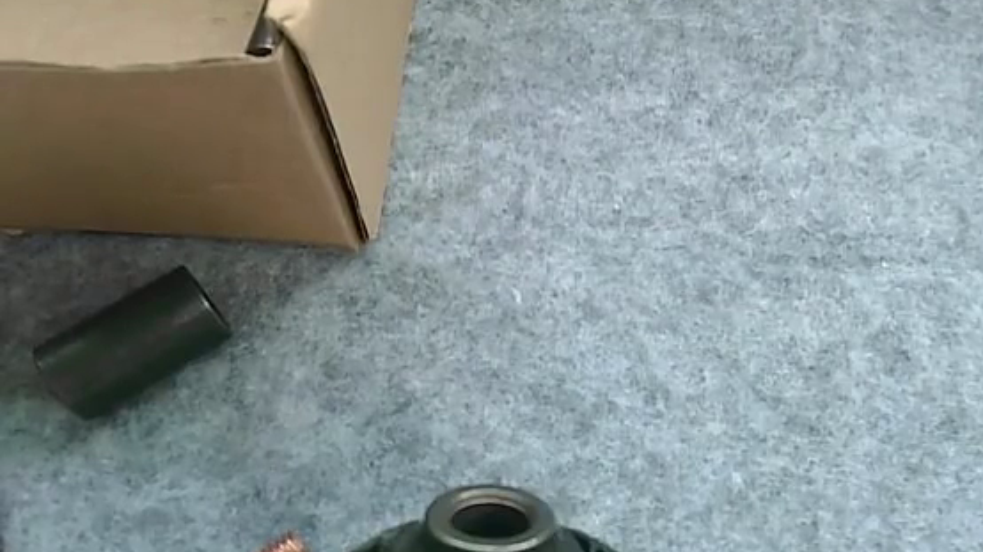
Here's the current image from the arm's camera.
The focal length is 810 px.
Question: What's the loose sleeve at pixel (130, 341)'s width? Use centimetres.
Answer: 1.8 cm

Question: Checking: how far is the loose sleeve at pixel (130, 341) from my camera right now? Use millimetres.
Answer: 162 mm

